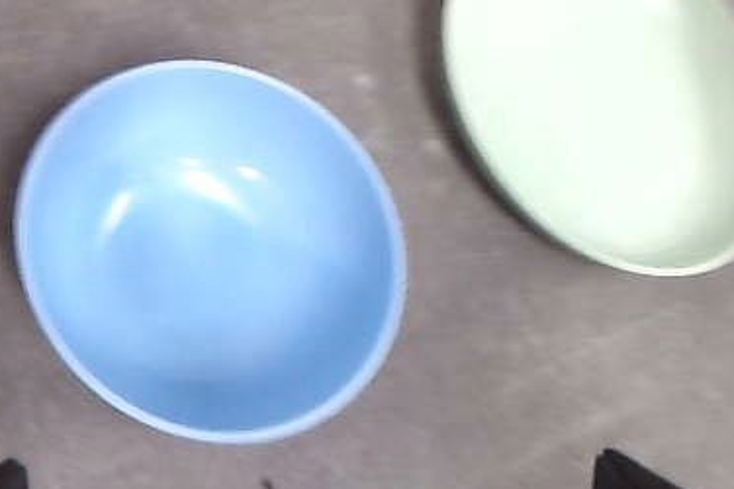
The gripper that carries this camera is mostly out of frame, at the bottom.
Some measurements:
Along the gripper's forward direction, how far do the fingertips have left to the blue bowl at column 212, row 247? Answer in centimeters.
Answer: around 22.9 centimeters
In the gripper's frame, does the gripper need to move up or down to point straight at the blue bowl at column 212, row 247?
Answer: down
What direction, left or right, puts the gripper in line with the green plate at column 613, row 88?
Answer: right
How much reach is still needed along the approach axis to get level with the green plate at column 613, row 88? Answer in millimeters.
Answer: around 365 millimeters
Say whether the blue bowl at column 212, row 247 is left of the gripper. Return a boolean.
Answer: true
